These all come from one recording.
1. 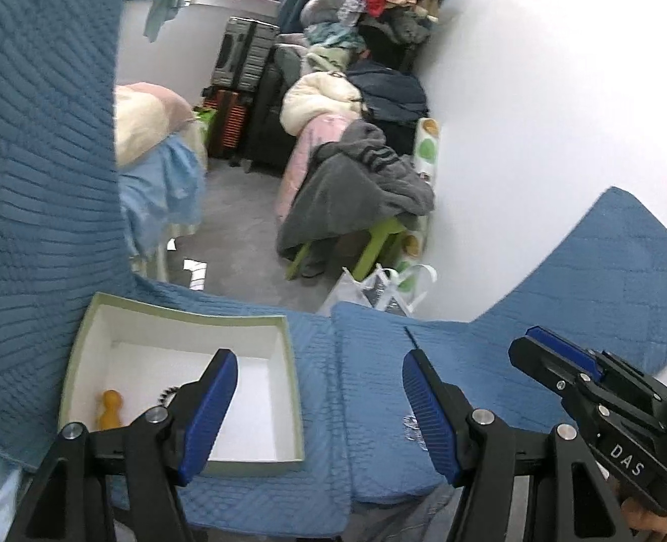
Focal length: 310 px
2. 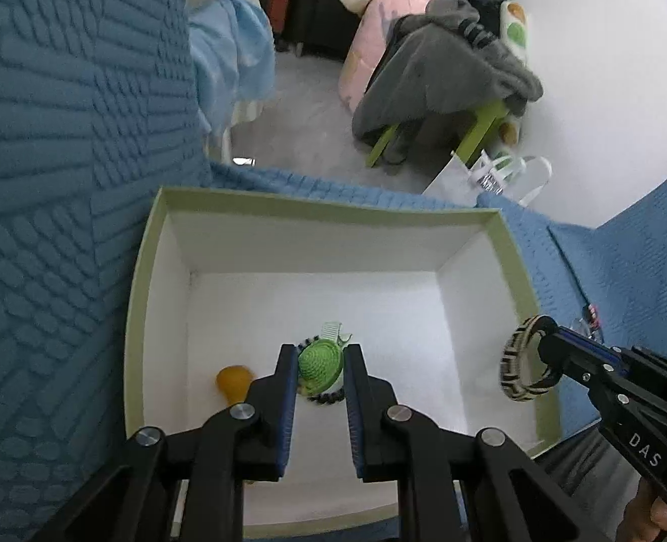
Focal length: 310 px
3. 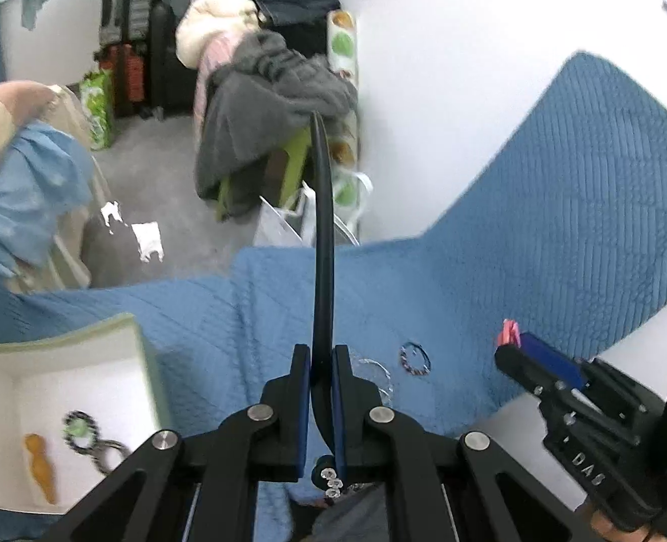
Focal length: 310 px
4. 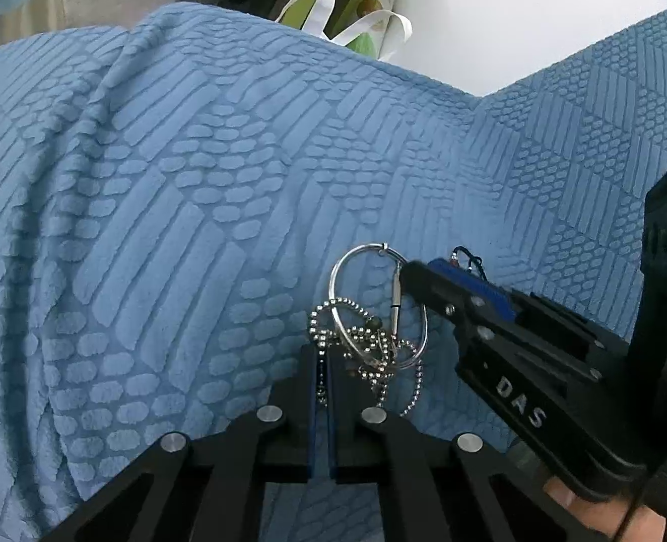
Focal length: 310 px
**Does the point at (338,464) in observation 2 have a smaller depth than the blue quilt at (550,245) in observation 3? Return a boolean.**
True

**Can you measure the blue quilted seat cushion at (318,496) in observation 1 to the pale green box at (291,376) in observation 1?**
172 mm

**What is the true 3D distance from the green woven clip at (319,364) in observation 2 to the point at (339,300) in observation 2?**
144 mm

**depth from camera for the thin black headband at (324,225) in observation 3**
107 mm

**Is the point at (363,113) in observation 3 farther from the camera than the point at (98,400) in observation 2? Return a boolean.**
True

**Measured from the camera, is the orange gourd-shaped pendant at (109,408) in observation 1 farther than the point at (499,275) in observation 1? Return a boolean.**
False

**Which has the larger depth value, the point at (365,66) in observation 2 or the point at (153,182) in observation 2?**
The point at (365,66) in observation 2

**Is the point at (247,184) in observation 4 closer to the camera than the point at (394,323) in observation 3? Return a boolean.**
True

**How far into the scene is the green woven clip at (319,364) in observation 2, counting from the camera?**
123 mm

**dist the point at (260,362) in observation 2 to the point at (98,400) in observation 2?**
135 mm

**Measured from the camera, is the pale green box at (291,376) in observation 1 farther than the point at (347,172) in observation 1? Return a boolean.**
False

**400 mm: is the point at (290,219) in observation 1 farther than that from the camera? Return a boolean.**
True

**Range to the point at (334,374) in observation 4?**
104 mm

